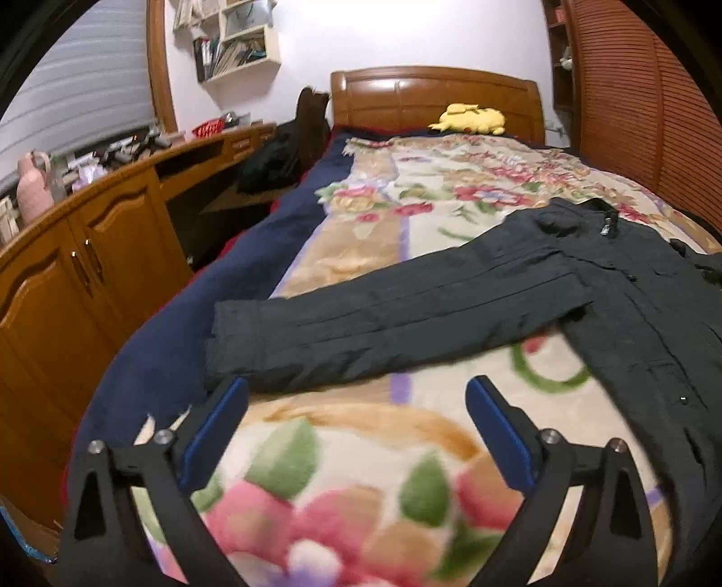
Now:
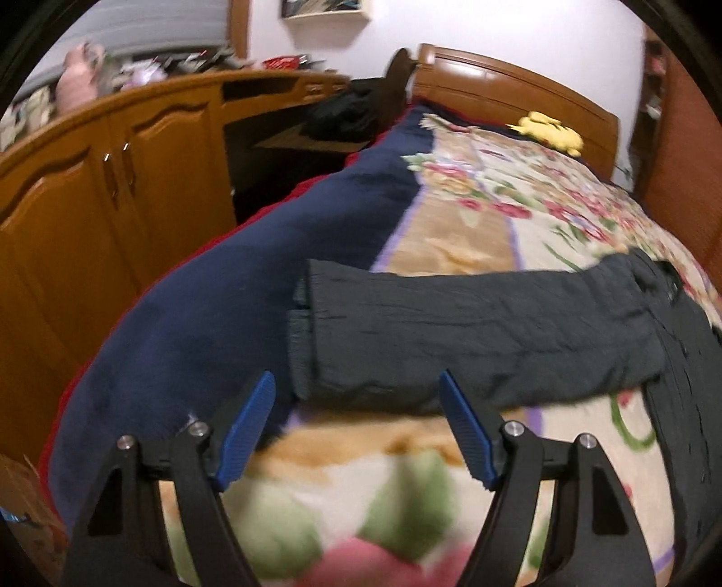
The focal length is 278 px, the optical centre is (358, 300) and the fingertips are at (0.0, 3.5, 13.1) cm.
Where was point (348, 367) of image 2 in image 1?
[234, 364]
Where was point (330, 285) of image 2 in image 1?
[229, 316]
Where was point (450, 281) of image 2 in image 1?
[328, 290]
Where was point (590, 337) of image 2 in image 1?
[470, 298]
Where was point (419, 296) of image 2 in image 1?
[296, 308]
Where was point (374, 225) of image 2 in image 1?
[275, 263]
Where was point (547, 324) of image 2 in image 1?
[413, 300]
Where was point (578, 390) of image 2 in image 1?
[449, 348]
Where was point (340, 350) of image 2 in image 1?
[231, 357]
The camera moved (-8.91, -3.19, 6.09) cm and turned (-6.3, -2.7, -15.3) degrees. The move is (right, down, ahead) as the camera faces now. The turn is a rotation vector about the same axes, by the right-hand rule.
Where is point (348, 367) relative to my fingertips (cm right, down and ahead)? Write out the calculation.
Same point in image 1: (234, 364)
Lens distortion: too large to triangulate
Depth ≈ 14.1 cm
Right of the camera = (x − centre x) × depth ÷ focal length = (348 − 358) × 14.1 ÷ 278 = -0.5 cm
Down from the camera = (y − centre y) × depth ÷ focal length = (367 − 300) × 14.1 ÷ 278 = 3.4 cm
From the fingertips = (right, down, depth) − fingertips = (-0.5, 3.4, 14.1) − (0.0, 3.5, 13.1) = (-0.5, -0.1, 1.0) cm
Between the fingers? maybe
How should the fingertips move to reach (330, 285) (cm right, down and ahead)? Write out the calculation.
Same point in image 1: (229, 316)
Lens distortion: too large to triangulate
Depth ≈ 18.9 cm
Right of the camera = (x − centre x) × depth ÷ focal length = (330 − 358) × 18.9 ÷ 278 = -1.9 cm
Down from the camera = (y − centre y) × depth ÷ focal length = (285 − 300) × 18.9 ÷ 278 = -1.0 cm
From the fingertips = (right, down, depth) − fingertips = (-1.9, -1.0, 18.9) − (0.0, 3.5, 13.1) = (-1.9, -4.5, 5.8) cm
Between the fingers? no
